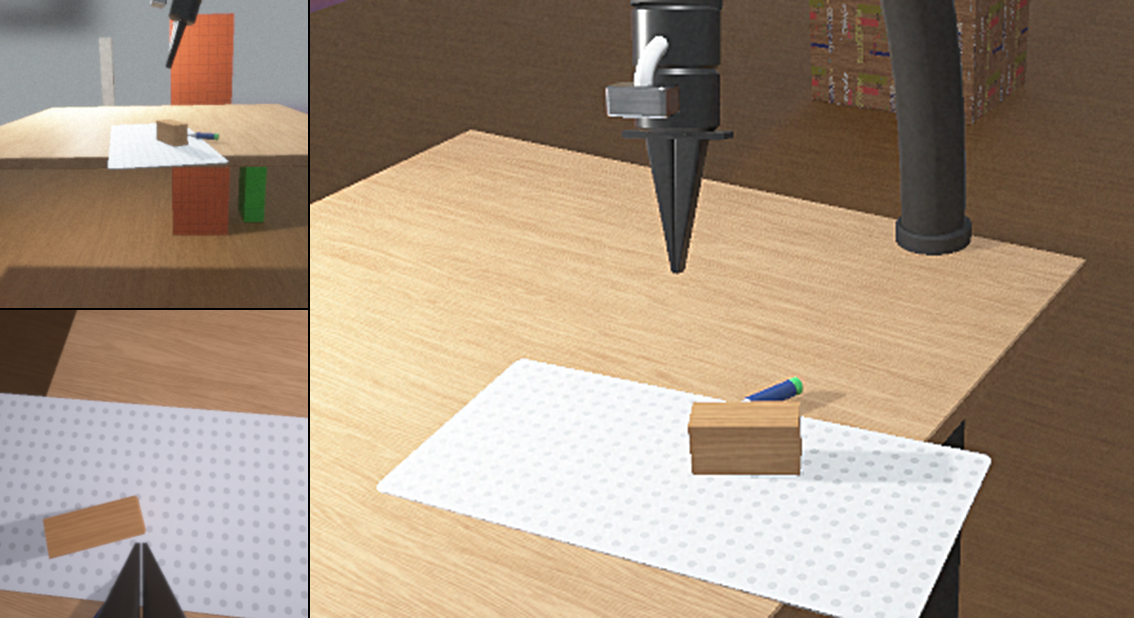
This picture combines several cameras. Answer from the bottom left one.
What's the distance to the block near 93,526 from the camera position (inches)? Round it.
about 11 in
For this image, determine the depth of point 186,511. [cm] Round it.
about 32 cm
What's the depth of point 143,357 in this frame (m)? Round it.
about 0.36 m
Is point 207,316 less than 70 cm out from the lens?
yes
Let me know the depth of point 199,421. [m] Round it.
about 0.34 m
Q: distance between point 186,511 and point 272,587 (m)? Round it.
about 0.12 m
